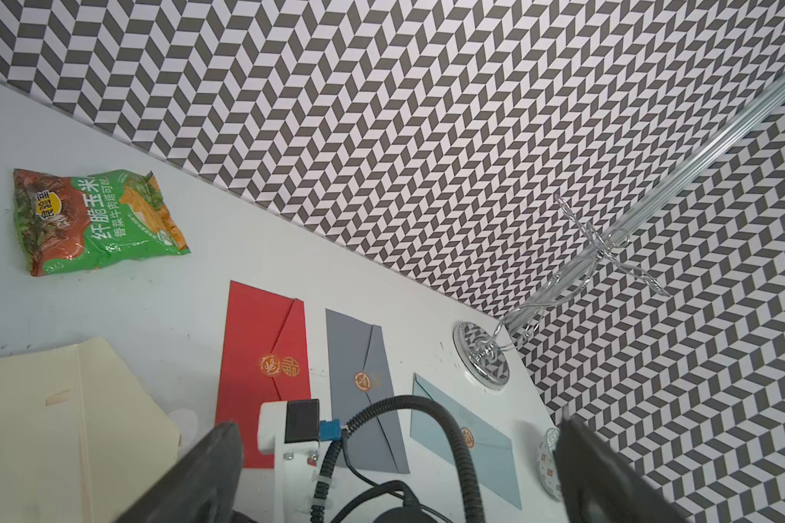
| sideways alignment to the round orange seal at (269,364) | Left 14.1 cm |
| fingers to the round orange seal at (269,364) forward along the gripper's pointing direction | 26.9 cm |
